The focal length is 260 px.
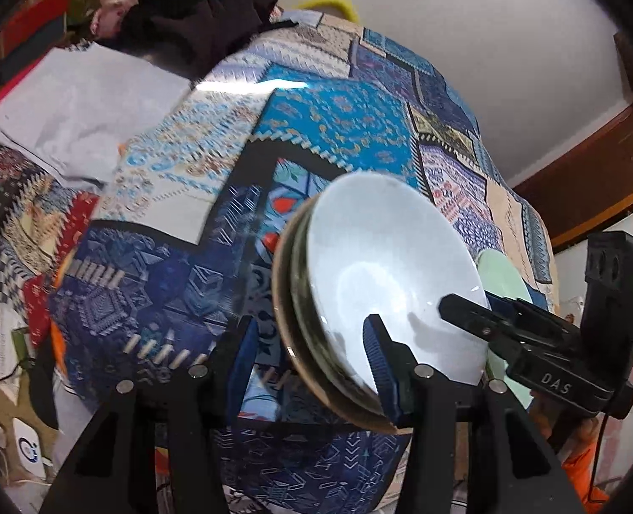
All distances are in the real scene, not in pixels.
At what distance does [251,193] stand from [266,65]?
30.6 centimetres

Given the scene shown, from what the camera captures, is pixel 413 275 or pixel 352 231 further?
pixel 413 275

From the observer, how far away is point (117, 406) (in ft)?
0.16

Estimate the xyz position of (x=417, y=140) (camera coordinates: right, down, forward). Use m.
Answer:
(0.154, -0.177, 0.345)

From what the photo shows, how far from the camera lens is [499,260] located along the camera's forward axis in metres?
0.25

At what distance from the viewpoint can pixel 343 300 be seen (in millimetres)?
142

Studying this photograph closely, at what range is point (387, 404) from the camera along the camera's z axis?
7.6 cm

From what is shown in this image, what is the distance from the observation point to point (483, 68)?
3.362 feet

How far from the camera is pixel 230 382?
7.2 centimetres

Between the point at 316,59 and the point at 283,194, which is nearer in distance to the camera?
the point at 283,194

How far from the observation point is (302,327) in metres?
0.10

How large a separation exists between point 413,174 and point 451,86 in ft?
2.19

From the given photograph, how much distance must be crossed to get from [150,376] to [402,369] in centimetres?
12.4

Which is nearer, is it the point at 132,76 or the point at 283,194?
the point at 283,194

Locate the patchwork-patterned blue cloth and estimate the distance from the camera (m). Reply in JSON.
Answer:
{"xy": [333, 123], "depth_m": 0.263}

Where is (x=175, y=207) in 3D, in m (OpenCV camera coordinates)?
(-0.093, -0.033, 0.152)

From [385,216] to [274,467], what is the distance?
6.66 inches

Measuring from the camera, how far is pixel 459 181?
0.35m

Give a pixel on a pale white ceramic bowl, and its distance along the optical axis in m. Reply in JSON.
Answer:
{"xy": [388, 288], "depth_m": 0.164}
